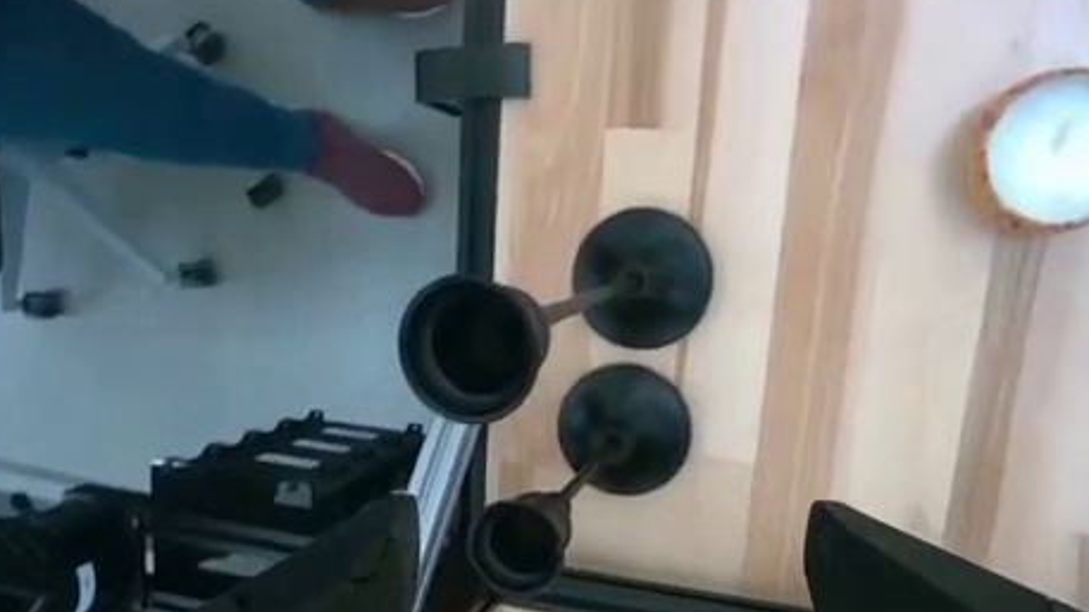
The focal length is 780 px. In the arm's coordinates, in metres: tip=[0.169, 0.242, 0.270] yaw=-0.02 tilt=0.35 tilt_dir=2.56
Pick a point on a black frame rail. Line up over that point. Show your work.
Black frame rail: pixel (482, 205)
Where the gripper would land: (734, 338)
Offset right in the image ≈ -0.128 m
Offset up in the image ≈ 0.064 m
Image right, in the arm's axes = (cos(yaw), sin(yaw)) = (cos(-0.02), sin(-0.02)) = (1.000, -0.020)
Image up, in the arm's axes = (-sin(yaw), cos(yaw)) = (0.020, 1.000)
Move = offset right * image right + offset up * image up = -0.128 * (1.000, -0.020) + 0.064 * (0.020, 1.000) = (-0.127, 0.067) m
Goal = tip + move = (0.169, 0.242) + (-0.127, 0.067) = (0.042, 0.309) m
Length of the move = sqrt((-0.127)^2 + 0.067^2) = 0.144 m
Lined up already (within 0.02 m)? 0.144 >= 0.02, so no
